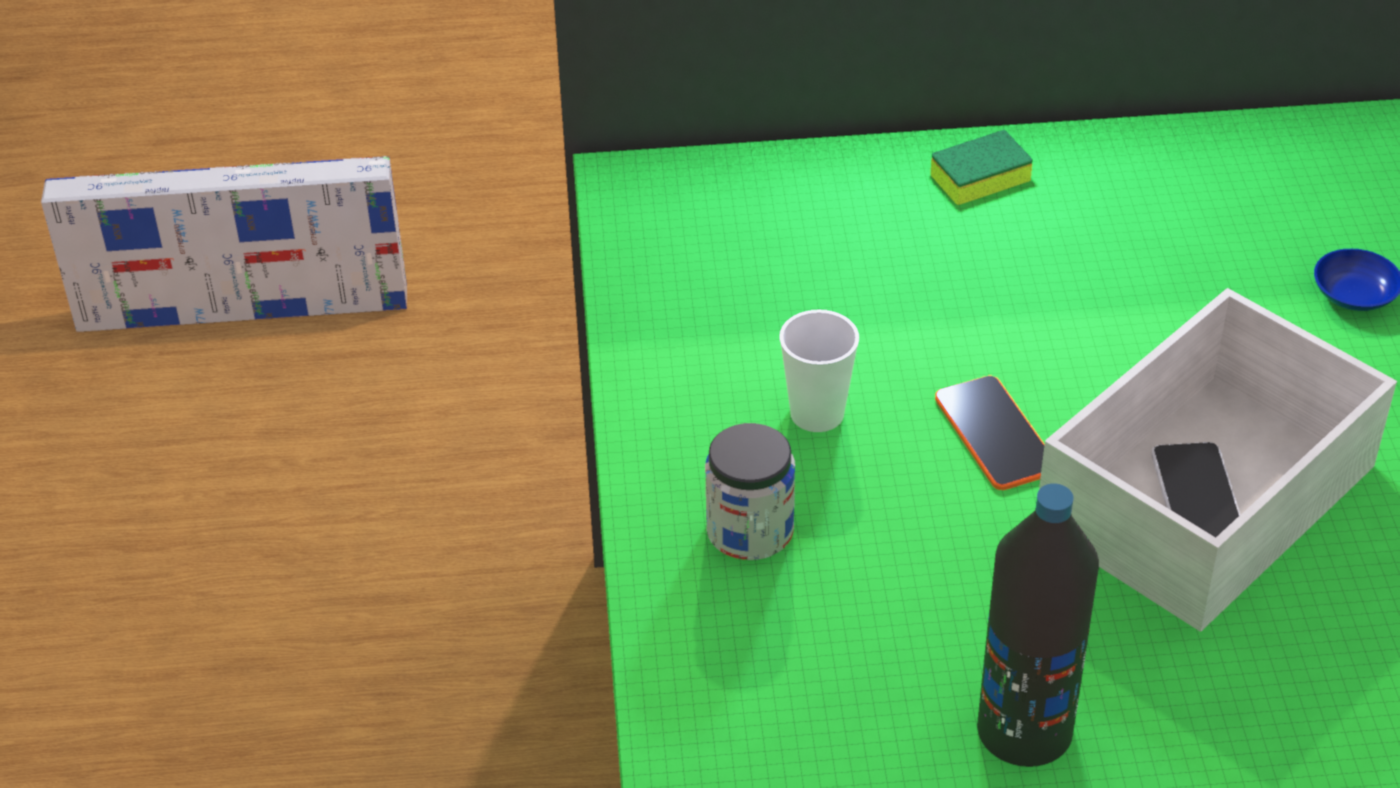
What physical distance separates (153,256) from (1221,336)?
1788 mm

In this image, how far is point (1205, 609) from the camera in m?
2.222

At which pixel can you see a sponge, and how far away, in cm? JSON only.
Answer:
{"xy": [981, 167], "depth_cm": 269.7}

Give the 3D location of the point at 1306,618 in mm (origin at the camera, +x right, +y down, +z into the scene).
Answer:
(580, 215, 2254)

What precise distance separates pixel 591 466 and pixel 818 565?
0.899 meters

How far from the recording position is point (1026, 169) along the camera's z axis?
8.895 ft

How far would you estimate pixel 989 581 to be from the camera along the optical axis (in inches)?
90.32

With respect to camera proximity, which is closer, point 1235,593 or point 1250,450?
point 1235,593

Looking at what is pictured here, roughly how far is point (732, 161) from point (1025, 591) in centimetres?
93.1

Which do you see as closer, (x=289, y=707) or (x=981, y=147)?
(x=981, y=147)

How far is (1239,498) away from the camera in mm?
2363

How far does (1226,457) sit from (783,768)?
1.965 ft

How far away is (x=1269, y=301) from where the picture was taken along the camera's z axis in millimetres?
2576

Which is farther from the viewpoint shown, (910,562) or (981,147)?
(981,147)

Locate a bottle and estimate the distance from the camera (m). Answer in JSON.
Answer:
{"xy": [1037, 633], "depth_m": 2.005}

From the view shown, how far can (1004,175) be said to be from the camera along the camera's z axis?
2.701m

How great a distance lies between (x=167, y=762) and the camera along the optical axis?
308.3 centimetres

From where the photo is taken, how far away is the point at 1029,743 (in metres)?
2.111

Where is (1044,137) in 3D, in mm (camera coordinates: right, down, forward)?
(407, -303, 2787)
